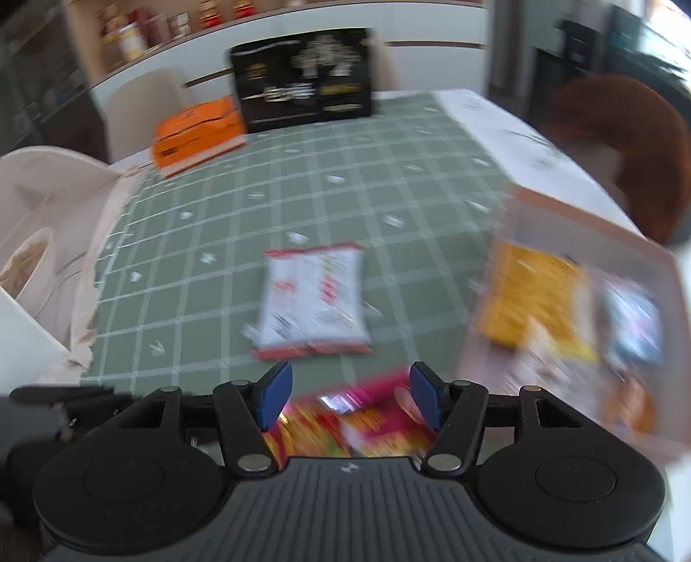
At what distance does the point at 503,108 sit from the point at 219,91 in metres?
2.29

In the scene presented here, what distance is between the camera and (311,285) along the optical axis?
0.846 feet

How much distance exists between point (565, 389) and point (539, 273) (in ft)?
0.29

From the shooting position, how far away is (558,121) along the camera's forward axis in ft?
2.45

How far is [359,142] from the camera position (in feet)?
1.41

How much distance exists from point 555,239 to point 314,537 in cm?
30.7

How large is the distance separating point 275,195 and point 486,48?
1.28m

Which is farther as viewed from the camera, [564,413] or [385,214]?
[385,214]

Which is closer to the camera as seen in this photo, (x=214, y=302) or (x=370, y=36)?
(x=214, y=302)

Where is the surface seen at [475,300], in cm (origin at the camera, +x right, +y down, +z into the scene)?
(10.6, 0.8, 25.6)

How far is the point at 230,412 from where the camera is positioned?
7.3cm

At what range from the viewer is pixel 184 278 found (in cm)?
30.4

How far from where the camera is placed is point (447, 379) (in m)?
0.22

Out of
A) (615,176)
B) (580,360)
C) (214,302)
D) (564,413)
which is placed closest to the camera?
(564,413)

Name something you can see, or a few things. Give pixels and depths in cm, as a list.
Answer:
- yellow packet (531, 298): 20.6 cm
- red packet (358, 424): 19.7 cm
- pink cardboard box (582, 298): 21.6 cm

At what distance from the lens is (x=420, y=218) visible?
1.055 ft

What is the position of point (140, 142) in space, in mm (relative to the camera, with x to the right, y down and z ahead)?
(-804, -575, 955)

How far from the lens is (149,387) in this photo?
23.3cm
